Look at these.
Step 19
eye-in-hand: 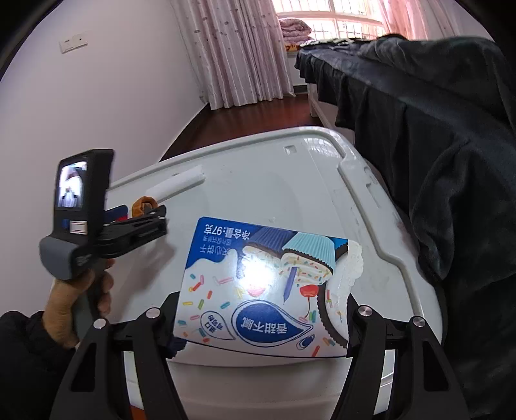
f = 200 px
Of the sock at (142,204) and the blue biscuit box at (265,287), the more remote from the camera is the sock.
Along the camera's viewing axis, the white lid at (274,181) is 284 mm out.
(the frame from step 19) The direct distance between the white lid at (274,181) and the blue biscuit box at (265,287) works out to 224 mm.
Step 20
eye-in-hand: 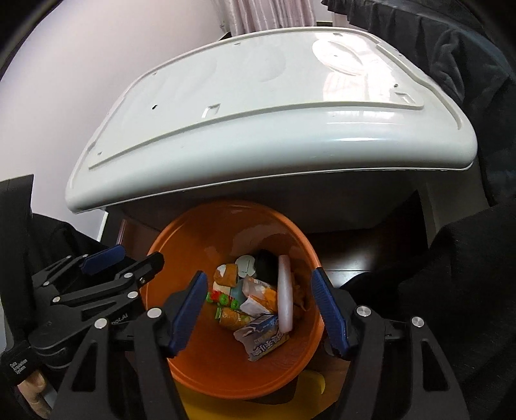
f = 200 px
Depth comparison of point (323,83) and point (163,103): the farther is point (163,103).
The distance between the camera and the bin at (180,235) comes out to 259 mm.
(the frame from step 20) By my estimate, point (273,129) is 159 mm from the camera.
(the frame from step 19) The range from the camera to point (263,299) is 76 mm.
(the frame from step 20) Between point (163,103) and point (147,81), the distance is 228 mm.
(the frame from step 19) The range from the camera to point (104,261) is 139 mm.
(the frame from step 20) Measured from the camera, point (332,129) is 146 mm away.
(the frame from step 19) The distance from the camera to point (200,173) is 311 mm.
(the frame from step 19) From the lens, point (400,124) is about 184 mm away.
